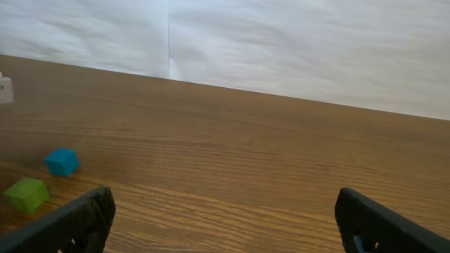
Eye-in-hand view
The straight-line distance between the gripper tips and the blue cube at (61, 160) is 307 millimetres.
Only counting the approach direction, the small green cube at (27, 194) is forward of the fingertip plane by 114 millimetres.
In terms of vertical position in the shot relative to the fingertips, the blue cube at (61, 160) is further up.
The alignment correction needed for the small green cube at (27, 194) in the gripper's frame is 224 millimetres to the left and 113 millimetres down.
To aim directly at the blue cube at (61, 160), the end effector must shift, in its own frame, down.
